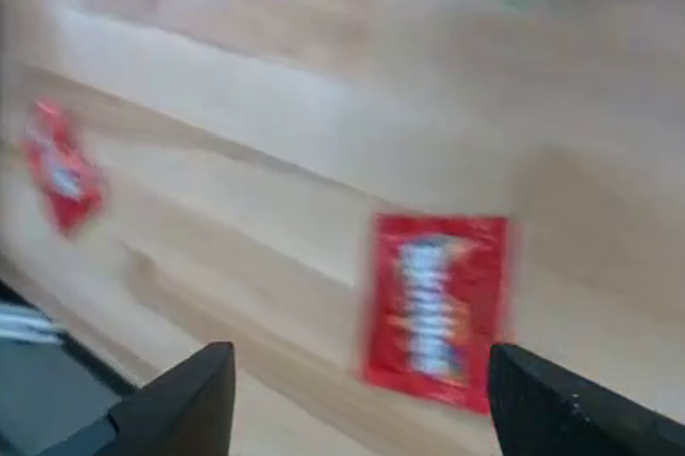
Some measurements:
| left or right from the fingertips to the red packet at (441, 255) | right |
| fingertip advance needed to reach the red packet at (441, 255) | 5.1in |
